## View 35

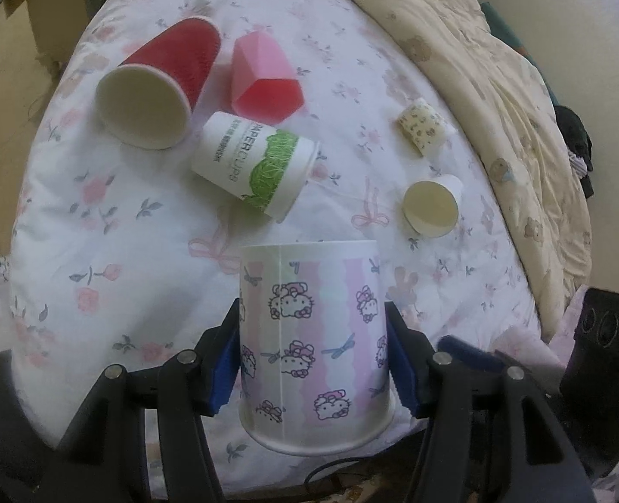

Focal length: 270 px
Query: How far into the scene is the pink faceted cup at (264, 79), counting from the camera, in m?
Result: Approximately 0.178 m.
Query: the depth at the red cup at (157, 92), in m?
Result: Approximately 0.132 m.
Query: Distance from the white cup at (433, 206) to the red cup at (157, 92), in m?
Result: Approximately 0.292 m.
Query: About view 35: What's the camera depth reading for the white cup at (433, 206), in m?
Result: Approximately 0.280 m.
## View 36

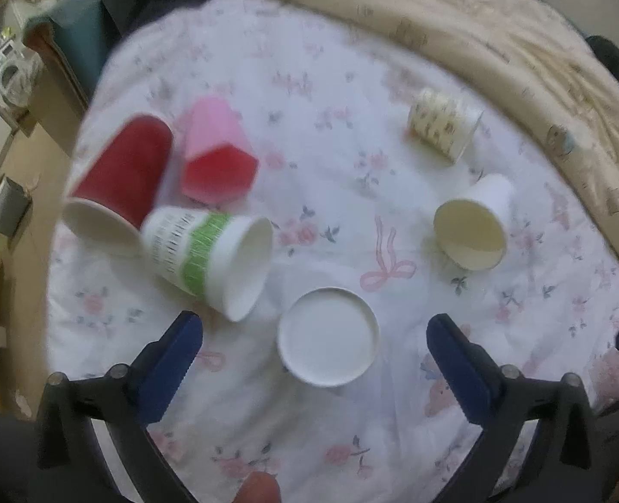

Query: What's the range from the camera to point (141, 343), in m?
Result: Approximately 0.175 m.
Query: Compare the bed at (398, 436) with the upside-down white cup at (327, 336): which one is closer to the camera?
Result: The upside-down white cup.
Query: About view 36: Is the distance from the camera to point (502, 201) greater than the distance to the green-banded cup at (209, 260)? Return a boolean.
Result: True
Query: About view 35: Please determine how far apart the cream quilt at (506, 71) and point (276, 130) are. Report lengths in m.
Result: Approximately 0.873 m.
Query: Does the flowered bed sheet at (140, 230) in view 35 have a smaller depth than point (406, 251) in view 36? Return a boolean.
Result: True
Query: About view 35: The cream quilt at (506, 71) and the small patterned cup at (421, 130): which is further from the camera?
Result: The cream quilt.
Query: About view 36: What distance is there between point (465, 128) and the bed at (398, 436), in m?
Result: Approximately 0.282 m.
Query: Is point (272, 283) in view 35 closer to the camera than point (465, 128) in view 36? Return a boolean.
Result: True
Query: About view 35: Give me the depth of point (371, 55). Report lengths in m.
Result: Approximately 0.350 m.
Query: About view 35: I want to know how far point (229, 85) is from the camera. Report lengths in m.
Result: Approximately 0.220 m.
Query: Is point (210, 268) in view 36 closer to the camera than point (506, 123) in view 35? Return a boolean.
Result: True
